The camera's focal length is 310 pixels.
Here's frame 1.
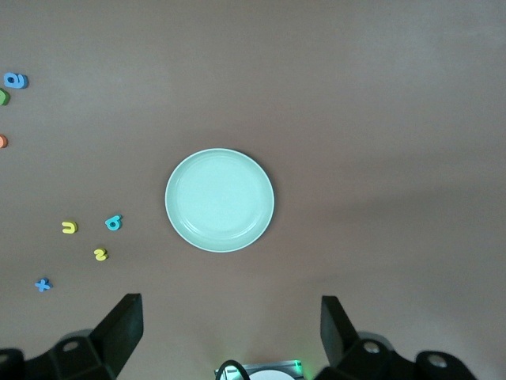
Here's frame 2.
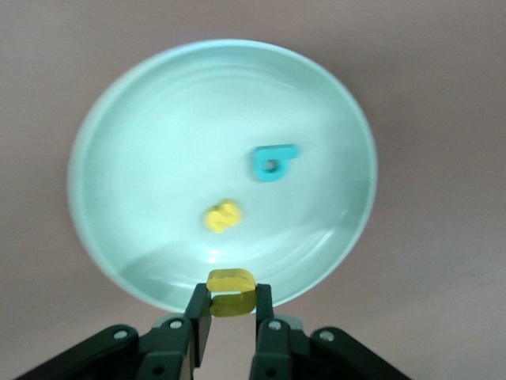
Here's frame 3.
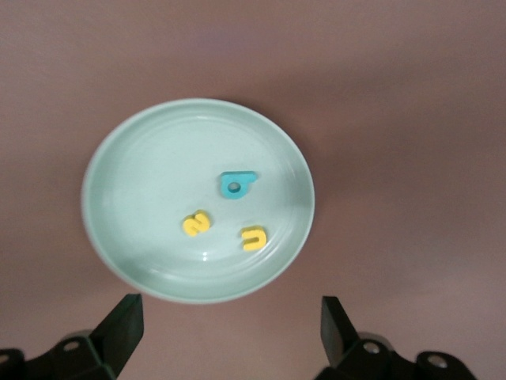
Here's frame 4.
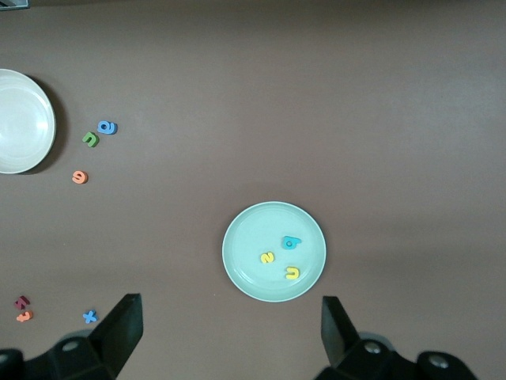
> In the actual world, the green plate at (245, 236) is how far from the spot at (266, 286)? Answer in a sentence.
The distance separating the green plate at (245, 236) and the spot at (266, 286) is roughly 10.9 cm.
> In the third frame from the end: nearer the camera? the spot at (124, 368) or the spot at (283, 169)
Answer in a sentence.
Of the spot at (124, 368) and the spot at (283, 169), the one in front from the camera's view is the spot at (124, 368).
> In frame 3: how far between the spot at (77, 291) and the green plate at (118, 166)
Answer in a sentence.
distance from the spot at (77, 291) to the green plate at (118, 166) is roughly 15.3 cm
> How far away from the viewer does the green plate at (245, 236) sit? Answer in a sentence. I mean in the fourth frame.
Seen from the camera, the green plate at (245, 236) lies at a depth of 60.6 cm.
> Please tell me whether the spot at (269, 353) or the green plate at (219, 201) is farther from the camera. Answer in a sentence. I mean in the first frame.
Comparing the spot at (269, 353) with the green plate at (219, 201), the object at greater depth is the spot at (269, 353).
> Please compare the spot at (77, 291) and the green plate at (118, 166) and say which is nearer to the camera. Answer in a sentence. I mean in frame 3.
Of the two, the spot at (77, 291) and the green plate at (118, 166), the one nearest the camera is the green plate at (118, 166).
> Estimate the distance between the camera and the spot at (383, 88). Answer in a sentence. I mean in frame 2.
Relative to the camera, the spot at (383, 88) sits at a depth of 21.4 cm.
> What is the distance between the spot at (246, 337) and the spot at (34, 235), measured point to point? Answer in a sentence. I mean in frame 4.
distance from the spot at (246, 337) to the spot at (34, 235) is roughly 49.4 cm
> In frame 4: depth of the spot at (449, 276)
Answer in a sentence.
The camera is separated from the spot at (449, 276) by 59.4 cm.
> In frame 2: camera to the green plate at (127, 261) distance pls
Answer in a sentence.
The scene depth at the green plate at (127, 261) is 21.9 cm.
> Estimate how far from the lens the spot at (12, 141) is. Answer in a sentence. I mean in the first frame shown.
By my estimate, the spot at (12, 141) is 55.3 cm from the camera.
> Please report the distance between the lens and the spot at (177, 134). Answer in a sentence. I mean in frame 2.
Relative to the camera, the spot at (177, 134) sits at a depth of 20.0 cm.
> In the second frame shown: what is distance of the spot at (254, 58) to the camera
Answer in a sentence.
The camera is separated from the spot at (254, 58) by 17.7 cm.
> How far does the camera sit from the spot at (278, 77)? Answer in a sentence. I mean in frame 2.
Looking through the camera, the spot at (278, 77) is about 19.0 cm away.
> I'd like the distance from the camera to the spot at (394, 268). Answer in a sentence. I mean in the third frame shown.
Measured from the camera, the spot at (394, 268) is 35.2 cm away.
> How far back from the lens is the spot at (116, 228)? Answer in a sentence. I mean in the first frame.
The distance between the lens and the spot at (116, 228) is 59.3 cm.
